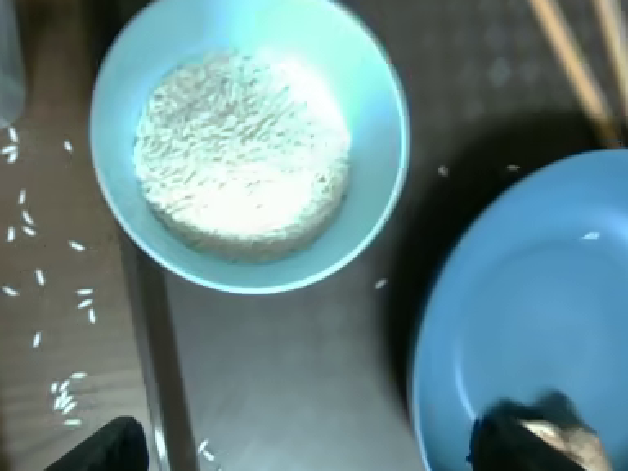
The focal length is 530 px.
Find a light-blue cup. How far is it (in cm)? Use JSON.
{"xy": [233, 10], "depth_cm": 21.5}
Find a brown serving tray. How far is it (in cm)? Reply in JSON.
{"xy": [277, 368], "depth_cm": 25.5}
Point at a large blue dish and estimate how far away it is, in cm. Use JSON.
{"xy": [614, 301], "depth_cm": 28.6}
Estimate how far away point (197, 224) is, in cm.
23.1
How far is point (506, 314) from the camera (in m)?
0.274
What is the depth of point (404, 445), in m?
0.270
